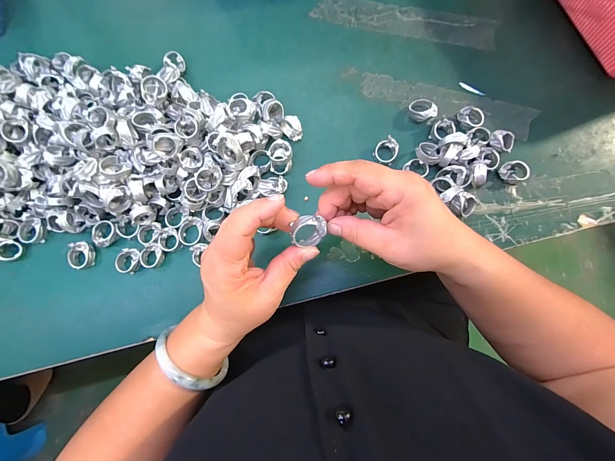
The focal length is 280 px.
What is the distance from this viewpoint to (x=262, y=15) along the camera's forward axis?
1.213 feet

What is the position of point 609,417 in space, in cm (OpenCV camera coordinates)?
(21.0, 13.0, 19.4)

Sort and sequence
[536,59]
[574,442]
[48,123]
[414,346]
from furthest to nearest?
[536,59], [48,123], [414,346], [574,442]

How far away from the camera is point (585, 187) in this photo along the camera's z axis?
31.1cm

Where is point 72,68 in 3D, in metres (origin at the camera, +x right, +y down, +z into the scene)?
(-0.286, -0.197, 0.341)

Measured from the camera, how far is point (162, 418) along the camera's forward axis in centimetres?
23.1

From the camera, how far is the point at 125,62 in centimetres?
36.3

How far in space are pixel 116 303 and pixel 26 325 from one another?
102mm

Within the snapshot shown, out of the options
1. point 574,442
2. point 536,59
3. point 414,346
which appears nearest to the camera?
point 574,442

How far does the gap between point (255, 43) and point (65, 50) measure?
25.0cm

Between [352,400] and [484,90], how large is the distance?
0.369 m

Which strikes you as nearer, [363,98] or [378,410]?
[378,410]

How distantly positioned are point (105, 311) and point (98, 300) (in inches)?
0.59

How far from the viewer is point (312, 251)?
222 mm

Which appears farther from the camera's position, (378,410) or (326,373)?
(326,373)

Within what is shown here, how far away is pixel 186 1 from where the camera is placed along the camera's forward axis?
380 mm

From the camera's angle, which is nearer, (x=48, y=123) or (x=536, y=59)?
(x=48, y=123)

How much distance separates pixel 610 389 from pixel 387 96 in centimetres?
33.4

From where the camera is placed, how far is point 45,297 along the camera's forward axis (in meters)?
0.316

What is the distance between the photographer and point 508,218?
309mm

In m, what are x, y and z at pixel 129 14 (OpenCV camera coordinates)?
(-0.240, -0.292, 0.378)

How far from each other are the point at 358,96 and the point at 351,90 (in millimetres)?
13

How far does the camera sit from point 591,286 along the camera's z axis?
963 mm
